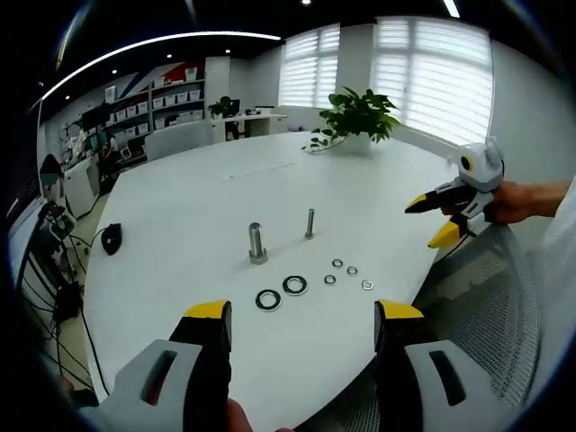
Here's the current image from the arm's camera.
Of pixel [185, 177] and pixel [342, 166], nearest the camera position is pixel [185, 177].
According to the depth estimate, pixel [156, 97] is 269.6 centimetres from the camera.
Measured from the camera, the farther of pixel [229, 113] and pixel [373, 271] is pixel [229, 113].
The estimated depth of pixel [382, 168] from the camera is 86.6 centimetres.
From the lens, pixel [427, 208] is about 28.0 centimetres away.
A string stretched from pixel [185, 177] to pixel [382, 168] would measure 88.6 centimetres.
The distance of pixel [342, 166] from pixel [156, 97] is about 462.0 centimetres.
